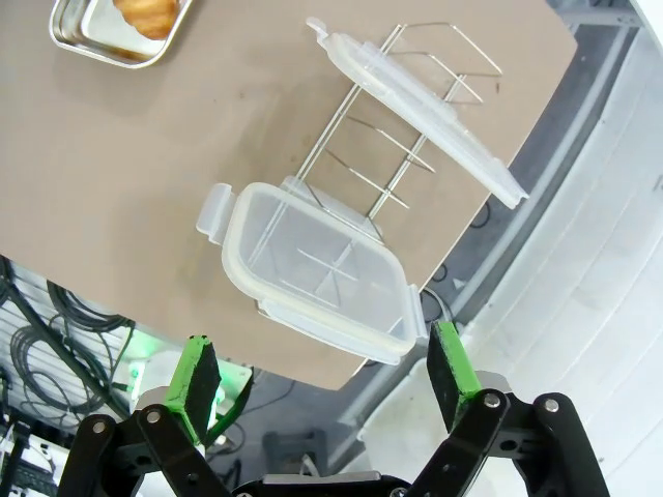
Work out how far the spot at pixel [472, 52] is from the camera's viewpoint. I need it in mm. Roughly is fine. -> 355 mm
Guess how far the spot at pixel [280, 79] is from the lens. I need it in mm. Roughly is fine. -> 335 mm
Depth difference? the spot at pixel [443, 213] vs. the spot at pixel [130, 163]. I need it in mm. Roughly is fine. -> 93 mm
How far away from the viewer does the spot at pixel [387, 341] sit? I need it in mm. Roughly is fine. -> 315 mm
Guess how far the spot at pixel [510, 351] is from the lens. I need it in mm. Roughly is fine. -> 1470 mm
Quick sanity check: the spot at pixel [294, 21] more than 100 mm out from the camera? -> yes
